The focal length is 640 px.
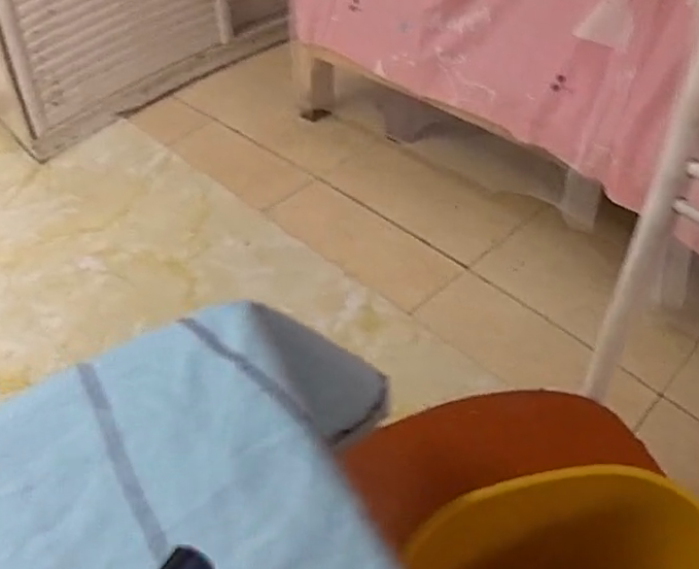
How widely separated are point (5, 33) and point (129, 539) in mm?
1823

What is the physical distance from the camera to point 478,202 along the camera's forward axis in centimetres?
155.2

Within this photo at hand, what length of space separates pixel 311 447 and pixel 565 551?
0.259 meters

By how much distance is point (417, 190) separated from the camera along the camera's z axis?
5.235 feet

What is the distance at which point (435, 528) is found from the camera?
330 mm

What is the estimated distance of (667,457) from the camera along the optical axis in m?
1.025

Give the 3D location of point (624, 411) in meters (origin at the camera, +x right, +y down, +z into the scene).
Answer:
(0.514, 0.232, 1.096)

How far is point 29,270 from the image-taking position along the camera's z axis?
59.57 inches

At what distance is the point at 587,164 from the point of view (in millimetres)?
1197

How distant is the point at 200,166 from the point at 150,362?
1.541 meters

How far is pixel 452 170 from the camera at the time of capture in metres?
1.616

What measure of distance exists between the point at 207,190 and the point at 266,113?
39.1 cm

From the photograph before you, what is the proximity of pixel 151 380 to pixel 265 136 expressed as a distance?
63.82 inches

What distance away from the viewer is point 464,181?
1.609m

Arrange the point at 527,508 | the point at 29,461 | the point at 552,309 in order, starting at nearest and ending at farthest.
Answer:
the point at 29,461 < the point at 527,508 < the point at 552,309

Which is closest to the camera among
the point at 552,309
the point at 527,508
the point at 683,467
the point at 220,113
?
the point at 527,508

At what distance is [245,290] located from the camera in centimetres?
138.7

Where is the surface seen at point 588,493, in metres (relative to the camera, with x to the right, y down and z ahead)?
(0.144, 0.126, 0.353)

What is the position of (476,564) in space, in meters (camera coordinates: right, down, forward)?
(0.081, 0.186, 0.389)

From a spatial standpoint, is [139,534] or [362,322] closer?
[139,534]

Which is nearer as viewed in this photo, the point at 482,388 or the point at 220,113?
the point at 482,388

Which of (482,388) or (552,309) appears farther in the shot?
(552,309)

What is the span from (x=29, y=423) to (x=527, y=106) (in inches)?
47.03
